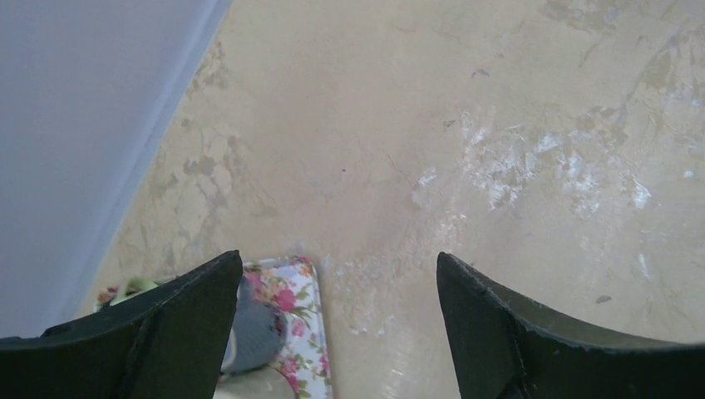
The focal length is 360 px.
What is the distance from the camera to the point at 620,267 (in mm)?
346

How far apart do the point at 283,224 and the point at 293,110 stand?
0.481ft

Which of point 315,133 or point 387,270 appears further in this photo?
point 315,133

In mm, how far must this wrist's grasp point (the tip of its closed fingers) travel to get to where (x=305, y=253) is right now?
275

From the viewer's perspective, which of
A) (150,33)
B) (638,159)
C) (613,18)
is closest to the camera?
(638,159)

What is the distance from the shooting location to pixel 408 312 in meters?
0.38

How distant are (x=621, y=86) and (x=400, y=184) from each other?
257 millimetres

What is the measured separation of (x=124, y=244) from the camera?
46.8 centimetres

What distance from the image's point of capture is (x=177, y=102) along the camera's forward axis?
0.49 meters

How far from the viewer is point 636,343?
6.4cm

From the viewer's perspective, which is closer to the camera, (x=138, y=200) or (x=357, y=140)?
(x=357, y=140)

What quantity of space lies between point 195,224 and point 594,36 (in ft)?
1.70

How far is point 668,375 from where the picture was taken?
4.4 centimetres

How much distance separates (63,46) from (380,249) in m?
0.40

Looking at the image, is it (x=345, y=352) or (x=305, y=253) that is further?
(x=305, y=253)

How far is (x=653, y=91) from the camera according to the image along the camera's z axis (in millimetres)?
370

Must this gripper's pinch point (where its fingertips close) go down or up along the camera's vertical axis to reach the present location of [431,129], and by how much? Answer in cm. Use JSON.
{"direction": "up", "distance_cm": 10.9}

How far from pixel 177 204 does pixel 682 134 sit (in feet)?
1.90

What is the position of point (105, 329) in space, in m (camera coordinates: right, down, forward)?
(-0.052, 0.026, 0.073)

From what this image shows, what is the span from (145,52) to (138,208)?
20.4 cm

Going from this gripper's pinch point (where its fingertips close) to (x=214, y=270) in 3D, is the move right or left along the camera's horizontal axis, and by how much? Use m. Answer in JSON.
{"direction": "left", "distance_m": 0.041}

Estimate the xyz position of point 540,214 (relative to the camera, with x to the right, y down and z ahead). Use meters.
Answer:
(0.191, 0.012, 0.371)

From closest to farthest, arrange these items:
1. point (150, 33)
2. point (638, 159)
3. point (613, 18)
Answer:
point (638, 159) < point (613, 18) < point (150, 33)

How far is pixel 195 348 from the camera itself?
0.11m

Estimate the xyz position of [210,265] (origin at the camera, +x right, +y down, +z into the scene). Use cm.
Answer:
(-5.2, 2.2, 12.6)

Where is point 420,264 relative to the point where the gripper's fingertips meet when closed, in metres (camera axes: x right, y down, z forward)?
(0.075, 0.043, 0.238)

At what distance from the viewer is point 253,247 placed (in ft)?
1.41
